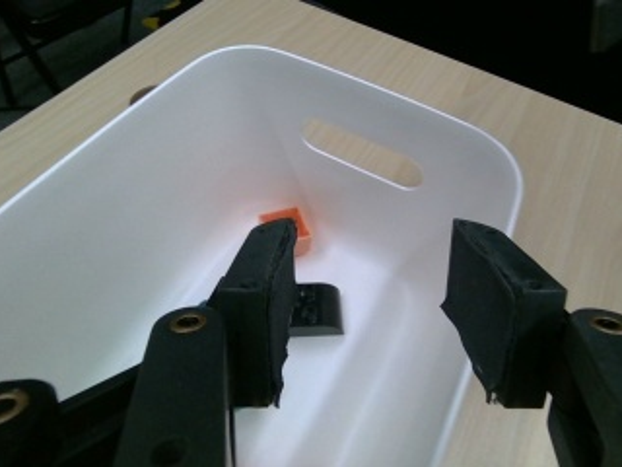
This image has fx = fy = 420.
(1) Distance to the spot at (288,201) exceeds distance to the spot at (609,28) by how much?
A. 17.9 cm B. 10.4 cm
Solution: A. 17.9 cm
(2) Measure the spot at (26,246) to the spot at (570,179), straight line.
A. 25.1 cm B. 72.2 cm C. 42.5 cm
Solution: C. 42.5 cm
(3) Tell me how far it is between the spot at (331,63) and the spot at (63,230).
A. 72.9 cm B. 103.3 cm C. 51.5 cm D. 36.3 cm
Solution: D. 36.3 cm
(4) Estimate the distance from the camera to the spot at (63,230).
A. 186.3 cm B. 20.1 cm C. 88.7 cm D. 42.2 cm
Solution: B. 20.1 cm
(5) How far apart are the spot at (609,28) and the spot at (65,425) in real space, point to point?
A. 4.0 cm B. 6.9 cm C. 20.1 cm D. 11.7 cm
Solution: C. 20.1 cm
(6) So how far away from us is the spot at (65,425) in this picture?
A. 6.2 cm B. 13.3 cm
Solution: A. 6.2 cm
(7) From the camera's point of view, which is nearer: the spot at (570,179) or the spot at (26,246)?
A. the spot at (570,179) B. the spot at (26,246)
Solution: B. the spot at (26,246)
